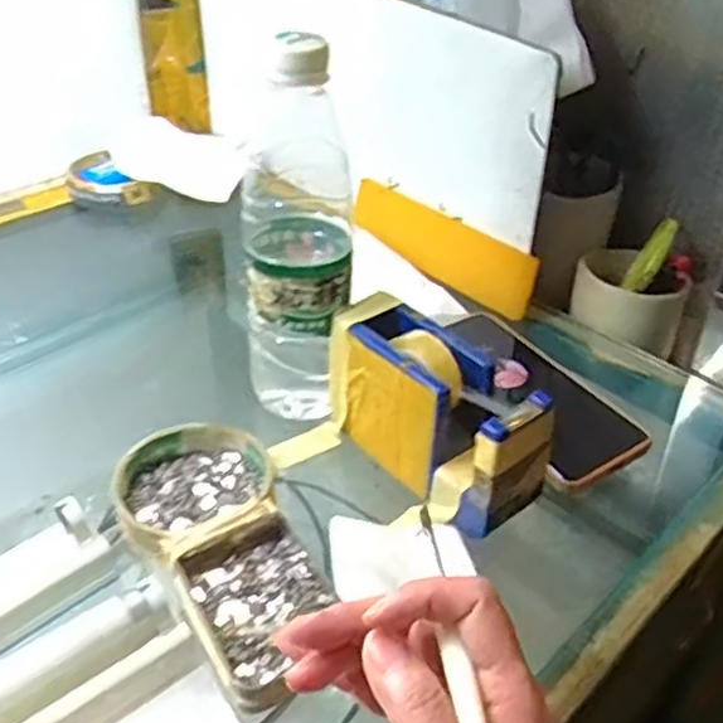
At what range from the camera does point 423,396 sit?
423mm

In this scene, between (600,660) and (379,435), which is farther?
(379,435)

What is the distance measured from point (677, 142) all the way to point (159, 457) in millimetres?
454

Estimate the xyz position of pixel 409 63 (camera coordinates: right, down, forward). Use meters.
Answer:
(0.038, -0.231, 0.617)

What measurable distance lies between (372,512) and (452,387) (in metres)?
0.273

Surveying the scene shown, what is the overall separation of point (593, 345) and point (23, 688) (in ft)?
1.437

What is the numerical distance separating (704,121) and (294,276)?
1.146ft

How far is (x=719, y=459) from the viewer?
21.85 inches

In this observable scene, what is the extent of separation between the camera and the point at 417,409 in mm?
431

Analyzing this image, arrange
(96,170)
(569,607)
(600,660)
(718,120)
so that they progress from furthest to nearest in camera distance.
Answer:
(96,170)
(569,607)
(718,120)
(600,660)

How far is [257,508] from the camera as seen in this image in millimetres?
427

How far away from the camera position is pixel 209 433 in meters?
0.478

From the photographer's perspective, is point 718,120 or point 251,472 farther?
point 718,120

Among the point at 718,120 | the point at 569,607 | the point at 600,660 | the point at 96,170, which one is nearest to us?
the point at 600,660

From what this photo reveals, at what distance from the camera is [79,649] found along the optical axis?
20.34 inches

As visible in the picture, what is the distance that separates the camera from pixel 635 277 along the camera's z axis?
59.9 cm

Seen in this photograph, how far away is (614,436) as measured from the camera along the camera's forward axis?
20.18 inches

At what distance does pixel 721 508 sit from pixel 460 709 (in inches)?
10.20

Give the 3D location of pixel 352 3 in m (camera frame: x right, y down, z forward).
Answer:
(-0.008, -0.286, 0.635)

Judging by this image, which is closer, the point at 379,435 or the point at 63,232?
the point at 379,435

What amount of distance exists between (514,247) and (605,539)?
24.9 centimetres

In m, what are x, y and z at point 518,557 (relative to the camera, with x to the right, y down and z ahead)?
(0.131, 0.163, 0.673)

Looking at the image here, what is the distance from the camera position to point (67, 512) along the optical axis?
0.602 m
